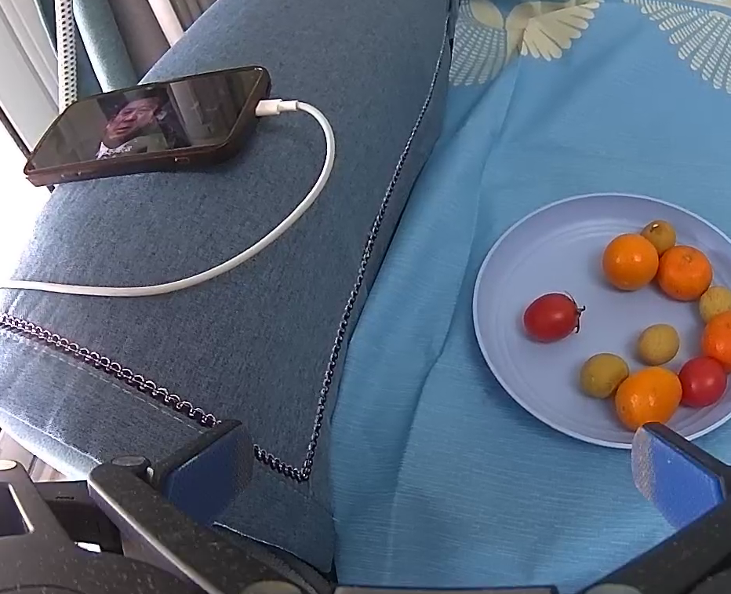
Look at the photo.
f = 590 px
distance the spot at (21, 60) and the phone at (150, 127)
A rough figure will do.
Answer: 78 centimeters.
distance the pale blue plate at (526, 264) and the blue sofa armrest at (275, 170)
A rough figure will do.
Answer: 18 centimeters.
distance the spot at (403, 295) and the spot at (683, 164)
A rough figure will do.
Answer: 25 centimeters.
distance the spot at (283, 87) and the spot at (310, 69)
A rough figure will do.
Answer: 3 centimeters.
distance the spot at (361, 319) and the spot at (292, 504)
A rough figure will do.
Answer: 14 centimeters.
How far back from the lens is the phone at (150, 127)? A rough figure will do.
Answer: 30 centimeters.
